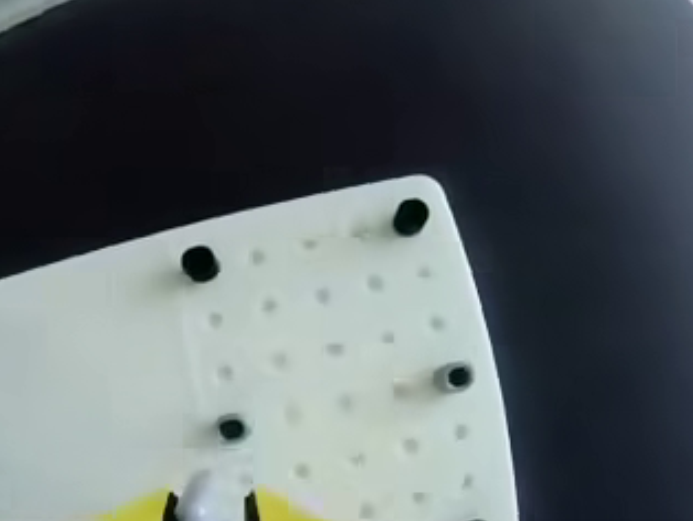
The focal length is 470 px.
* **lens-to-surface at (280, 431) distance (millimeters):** 154
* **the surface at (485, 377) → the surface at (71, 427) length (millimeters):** 158
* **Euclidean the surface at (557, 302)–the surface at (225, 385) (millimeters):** 140
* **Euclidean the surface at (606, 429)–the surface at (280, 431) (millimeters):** 141
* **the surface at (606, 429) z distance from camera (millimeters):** 171
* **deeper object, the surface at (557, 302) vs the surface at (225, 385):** surface at (557, 302)
